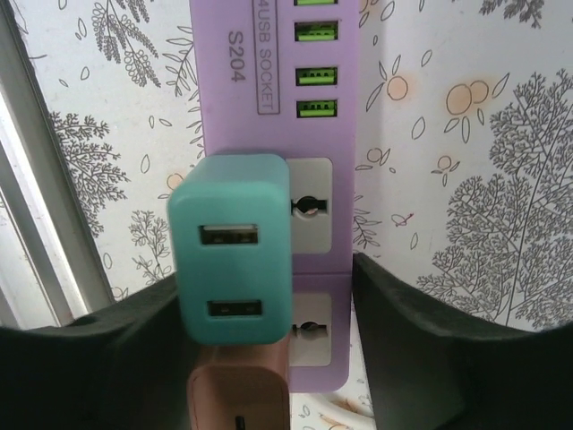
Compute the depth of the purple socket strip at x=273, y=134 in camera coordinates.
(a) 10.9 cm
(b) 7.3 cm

(a)

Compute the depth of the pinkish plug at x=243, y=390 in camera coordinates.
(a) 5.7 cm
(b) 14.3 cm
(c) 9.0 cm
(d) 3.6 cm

(c)

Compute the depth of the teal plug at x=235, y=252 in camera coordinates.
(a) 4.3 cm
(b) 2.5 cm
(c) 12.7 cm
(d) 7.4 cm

(d)

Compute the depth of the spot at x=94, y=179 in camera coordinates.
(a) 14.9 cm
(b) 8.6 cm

(a)

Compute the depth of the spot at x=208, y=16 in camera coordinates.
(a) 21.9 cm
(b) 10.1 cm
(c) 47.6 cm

(b)

